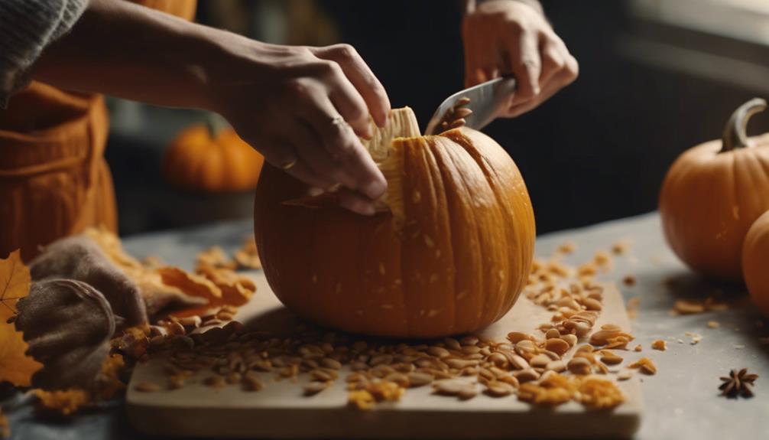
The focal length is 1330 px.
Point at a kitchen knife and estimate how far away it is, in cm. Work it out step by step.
Pixel: (478, 102)
Opposite edges: (424, 131), (514, 86)
Size in the image = sqrt((514 - 424)^2 + (131 - 86)^2) = 101 px
Physical size ≈ 8.8 cm
Depth = focal length * physical size / size in the image = 1330 * 8.8 / 101 = 115.9 cm
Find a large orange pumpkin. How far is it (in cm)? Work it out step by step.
Pixel: (409, 242)
Opposite edges: (264, 265), (531, 214)
Size in the image = sqrt((531 - 264)^2 + (265 - 214)^2) = 272 px
Physical size ≈ 21.6 cm
Depth = focal length * physical size / size in the image = 1330 * 21.6 / 272 = 105.6 cm
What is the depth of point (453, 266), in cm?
104.4
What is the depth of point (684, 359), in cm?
108.6
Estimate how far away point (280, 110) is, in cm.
95.7
